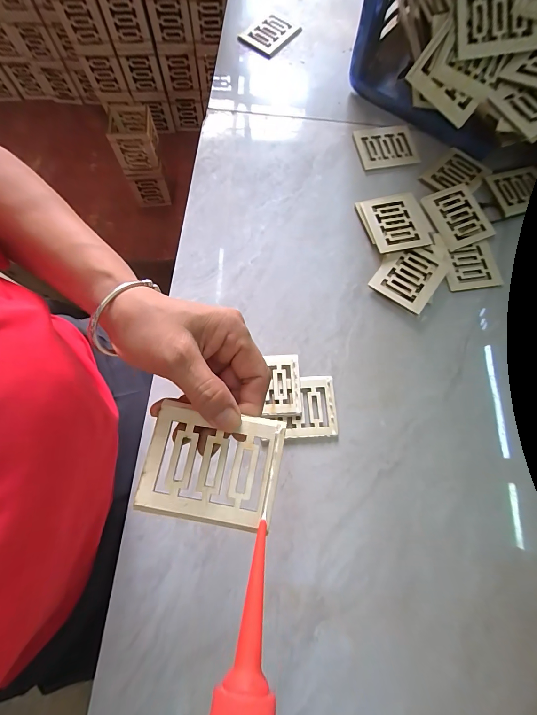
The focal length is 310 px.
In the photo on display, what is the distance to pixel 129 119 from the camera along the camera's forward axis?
55.2 cm

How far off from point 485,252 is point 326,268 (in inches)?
7.87

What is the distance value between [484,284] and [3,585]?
19.77 inches

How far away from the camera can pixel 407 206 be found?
399mm

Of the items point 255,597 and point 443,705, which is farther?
point 443,705

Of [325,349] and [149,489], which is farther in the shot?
[325,349]

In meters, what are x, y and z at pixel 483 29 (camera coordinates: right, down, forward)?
(0.214, -0.327, 0.313)

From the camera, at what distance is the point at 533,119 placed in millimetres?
319

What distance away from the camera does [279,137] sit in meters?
0.431

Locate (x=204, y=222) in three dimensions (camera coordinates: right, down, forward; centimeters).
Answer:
(-8.0, -16.8, 39.0)

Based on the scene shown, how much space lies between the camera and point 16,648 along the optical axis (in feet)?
0.607

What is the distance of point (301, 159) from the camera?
1.383 ft

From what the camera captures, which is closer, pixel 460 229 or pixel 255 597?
pixel 255 597

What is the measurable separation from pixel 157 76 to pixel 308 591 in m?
0.857

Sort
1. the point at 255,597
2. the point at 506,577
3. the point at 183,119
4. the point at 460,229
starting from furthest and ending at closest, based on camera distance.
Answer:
the point at 183,119
the point at 460,229
the point at 506,577
the point at 255,597

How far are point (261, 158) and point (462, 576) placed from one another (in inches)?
20.88

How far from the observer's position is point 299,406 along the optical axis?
13.06 inches

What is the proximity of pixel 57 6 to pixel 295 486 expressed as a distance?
2.614ft

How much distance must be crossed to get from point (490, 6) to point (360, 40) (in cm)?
14.6

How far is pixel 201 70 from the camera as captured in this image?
594mm

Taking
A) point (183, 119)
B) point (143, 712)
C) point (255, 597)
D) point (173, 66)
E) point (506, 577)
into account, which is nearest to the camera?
point (255, 597)

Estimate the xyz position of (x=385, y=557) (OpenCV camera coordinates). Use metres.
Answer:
(0.112, 0.191, 0.300)

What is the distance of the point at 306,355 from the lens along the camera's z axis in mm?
355
